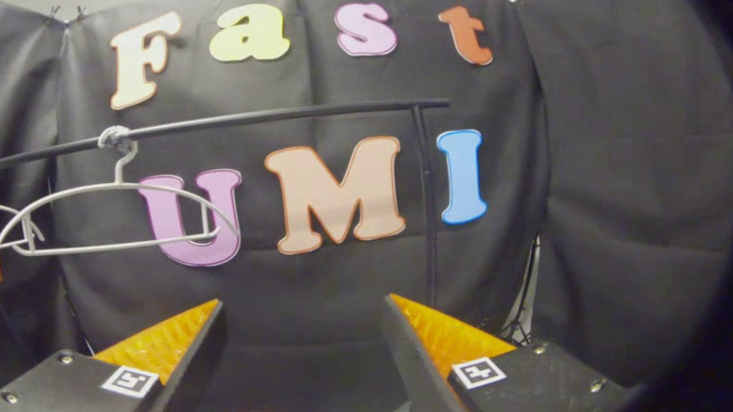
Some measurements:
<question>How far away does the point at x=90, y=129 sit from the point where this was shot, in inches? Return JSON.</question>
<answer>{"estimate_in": 22.1}</answer>
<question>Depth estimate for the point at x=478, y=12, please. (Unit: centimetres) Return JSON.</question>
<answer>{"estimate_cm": 88.1}</answer>
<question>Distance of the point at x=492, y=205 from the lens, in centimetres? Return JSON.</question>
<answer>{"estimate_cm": 88.9}</answer>
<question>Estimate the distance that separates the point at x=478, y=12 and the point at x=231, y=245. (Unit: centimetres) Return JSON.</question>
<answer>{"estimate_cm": 127.4}</answer>
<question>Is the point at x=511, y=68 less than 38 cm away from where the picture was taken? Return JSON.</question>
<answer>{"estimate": false}</answer>
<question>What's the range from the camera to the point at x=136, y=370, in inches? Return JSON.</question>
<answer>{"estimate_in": 2.4}</answer>
